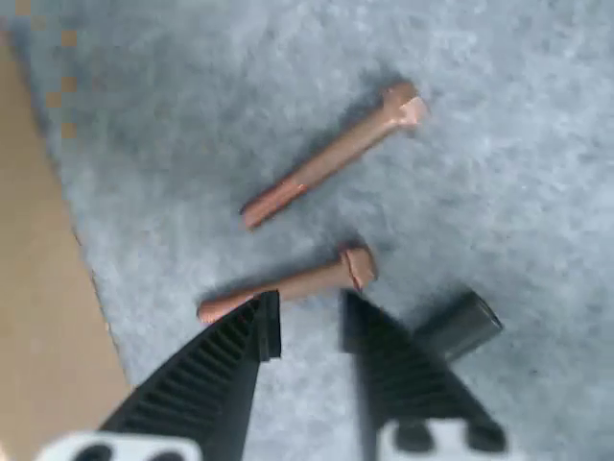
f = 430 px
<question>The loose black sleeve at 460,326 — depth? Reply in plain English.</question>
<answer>In this image, the depth of the loose black sleeve at 460,326 is roughly 16.1 centimeters.</answer>
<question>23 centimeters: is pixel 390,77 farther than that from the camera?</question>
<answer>No</answer>
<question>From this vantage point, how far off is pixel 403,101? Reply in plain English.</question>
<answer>Pixel 403,101 sits 13.5 centimeters from the camera.</answer>
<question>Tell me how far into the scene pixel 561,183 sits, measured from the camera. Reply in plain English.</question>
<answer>Pixel 561,183 has a depth from the camera of 15.6 centimeters.</answer>
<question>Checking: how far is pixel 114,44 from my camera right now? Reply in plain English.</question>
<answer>From the lens, pixel 114,44 is about 15.2 centimeters away.</answer>
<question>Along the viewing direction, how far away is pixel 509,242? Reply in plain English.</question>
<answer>The estimated depth of pixel 509,242 from the camera is 16.5 centimeters.</answer>
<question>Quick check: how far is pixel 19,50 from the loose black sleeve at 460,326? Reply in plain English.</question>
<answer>The actual distance between pixel 19,50 and the loose black sleeve at 460,326 is close to 18.8 centimeters.</answer>
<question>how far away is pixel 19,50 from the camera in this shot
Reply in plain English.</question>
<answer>The scene depth at pixel 19,50 is 15.4 centimeters.</answer>
